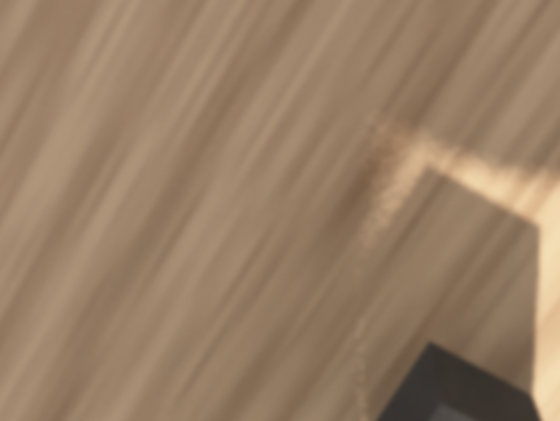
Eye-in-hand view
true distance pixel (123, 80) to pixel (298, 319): 1.8 in
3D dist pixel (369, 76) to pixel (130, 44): 1.4 in
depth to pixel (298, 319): 6.2 in
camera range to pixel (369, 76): 5.7 in
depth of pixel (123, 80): 5.8 in
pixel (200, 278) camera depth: 6.1 in
